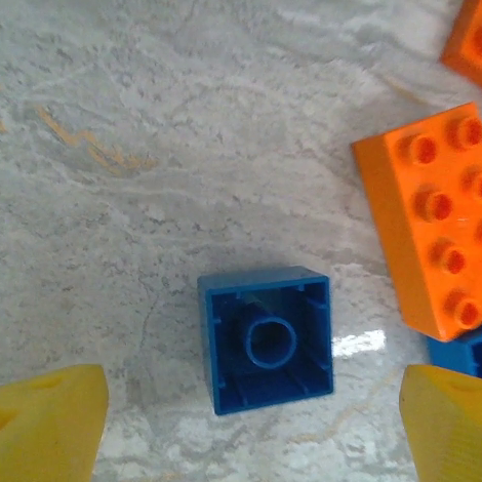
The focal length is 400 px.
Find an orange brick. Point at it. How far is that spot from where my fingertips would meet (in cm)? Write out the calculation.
Where the fingertips would meet: pixel (253, 387), depth ≈ 9.3 cm
Orange brick: pixel (431, 182), depth ≈ 11.2 cm
Ahead = object depth - fingertip depth = 11.2 - 9.3 = 1.9 cm
Right of the fingertips ≈ 5.0 cm
Down from the fingertips ≈ -5.0 cm
Straight-line distance = √(ahead² + right² + down²) = √(1.9² + 5.0² + (-5.0)²) = 7.3 cm
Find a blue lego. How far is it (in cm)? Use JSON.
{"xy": [282, 349], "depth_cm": 10.9}
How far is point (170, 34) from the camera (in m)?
0.111
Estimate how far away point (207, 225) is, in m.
0.117
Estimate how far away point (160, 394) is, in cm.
11.8
